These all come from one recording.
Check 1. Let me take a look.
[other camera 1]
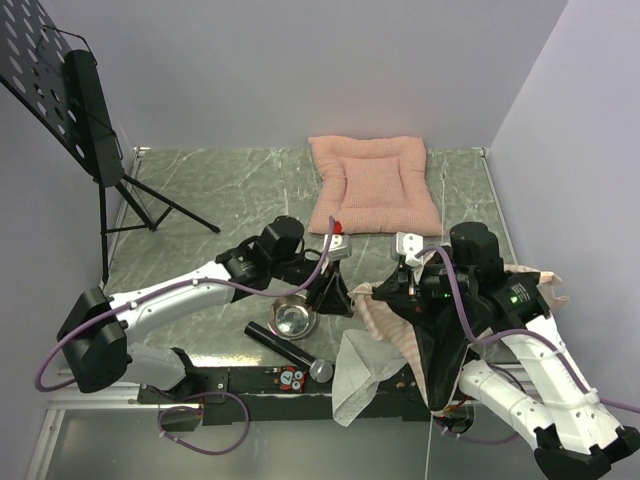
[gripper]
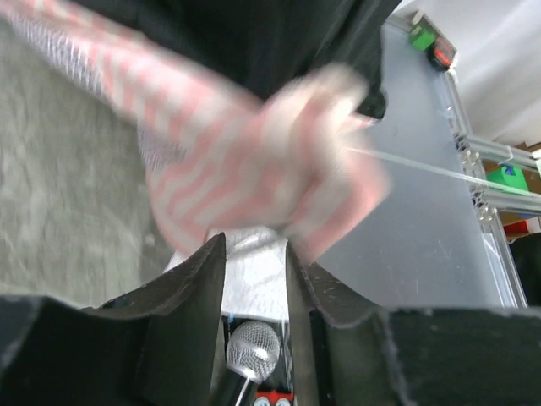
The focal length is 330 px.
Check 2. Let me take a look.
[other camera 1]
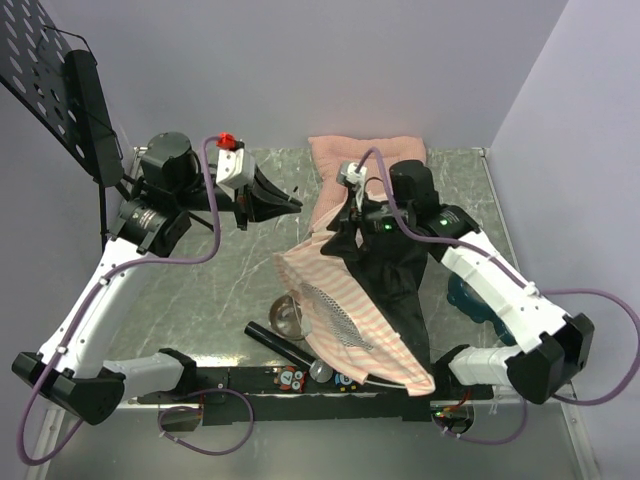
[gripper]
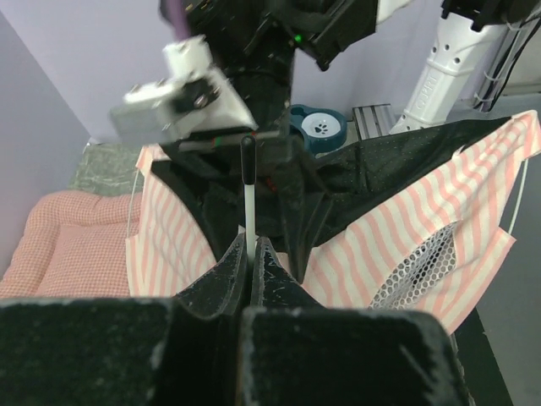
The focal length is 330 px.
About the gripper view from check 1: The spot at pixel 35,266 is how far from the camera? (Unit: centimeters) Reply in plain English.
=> I'd estimate 27.9 cm.
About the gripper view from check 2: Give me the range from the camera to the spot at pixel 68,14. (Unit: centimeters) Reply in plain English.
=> That's 66.0 cm.
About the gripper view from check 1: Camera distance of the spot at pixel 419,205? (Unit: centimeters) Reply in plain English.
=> 54.4 cm, roughly.
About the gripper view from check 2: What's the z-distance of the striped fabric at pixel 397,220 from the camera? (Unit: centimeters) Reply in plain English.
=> Around 33.8 cm.
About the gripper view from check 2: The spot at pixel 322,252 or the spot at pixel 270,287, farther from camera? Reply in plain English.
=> The spot at pixel 322,252, I'd say.
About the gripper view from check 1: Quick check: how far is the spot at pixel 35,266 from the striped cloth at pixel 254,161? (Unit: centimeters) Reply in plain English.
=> Best guess: 27.5 cm.
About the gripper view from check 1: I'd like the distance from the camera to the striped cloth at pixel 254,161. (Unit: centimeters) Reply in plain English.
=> About 9.8 cm from the camera.
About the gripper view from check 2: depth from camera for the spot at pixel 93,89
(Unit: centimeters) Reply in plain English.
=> Roughly 79.2 cm.
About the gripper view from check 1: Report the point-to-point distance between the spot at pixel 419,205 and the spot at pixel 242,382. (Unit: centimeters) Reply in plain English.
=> Roughly 40.3 cm in a straight line.
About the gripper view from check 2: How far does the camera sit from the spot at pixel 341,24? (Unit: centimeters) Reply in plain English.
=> Roughly 25.2 cm from the viewpoint.
